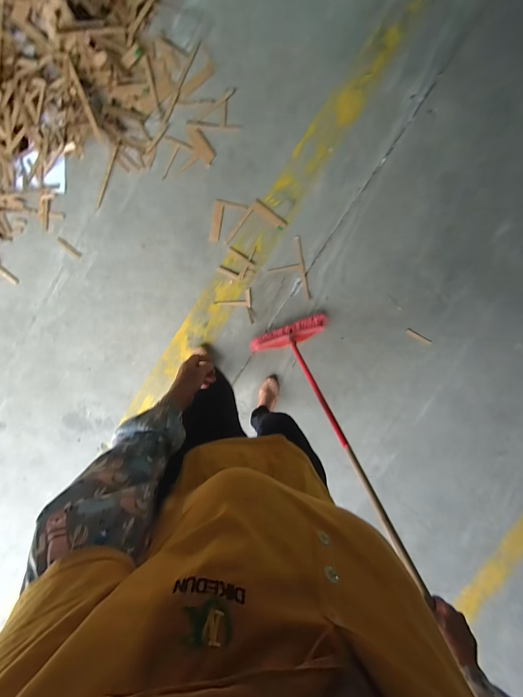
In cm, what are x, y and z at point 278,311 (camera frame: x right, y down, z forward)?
(7.3, -16.2, 122.3)

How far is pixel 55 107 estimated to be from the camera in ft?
3.49

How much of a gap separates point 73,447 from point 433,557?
1.71m

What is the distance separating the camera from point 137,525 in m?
0.30

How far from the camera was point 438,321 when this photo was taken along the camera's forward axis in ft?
4.13

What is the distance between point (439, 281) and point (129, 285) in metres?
1.34

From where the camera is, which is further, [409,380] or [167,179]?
[409,380]

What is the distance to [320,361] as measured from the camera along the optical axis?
4.200 ft

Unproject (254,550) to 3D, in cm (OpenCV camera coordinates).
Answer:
(-0.5, 15.7, 21.9)

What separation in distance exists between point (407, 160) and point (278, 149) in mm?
524

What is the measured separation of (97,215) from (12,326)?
0.59 m

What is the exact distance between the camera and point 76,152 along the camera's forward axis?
1.10 meters

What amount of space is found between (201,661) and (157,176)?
137.6 centimetres

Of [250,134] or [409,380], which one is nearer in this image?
[250,134]

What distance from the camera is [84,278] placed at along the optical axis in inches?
46.31

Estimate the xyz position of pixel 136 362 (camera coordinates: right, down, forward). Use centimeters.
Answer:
(-54.6, 6.0, 123.1)

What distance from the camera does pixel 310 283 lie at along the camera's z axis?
4.010 feet

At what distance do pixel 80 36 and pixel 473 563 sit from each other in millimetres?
2714

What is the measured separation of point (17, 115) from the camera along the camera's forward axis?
1.06m

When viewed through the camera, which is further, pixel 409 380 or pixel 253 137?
pixel 409 380

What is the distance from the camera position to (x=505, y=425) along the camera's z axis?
4.169 feet
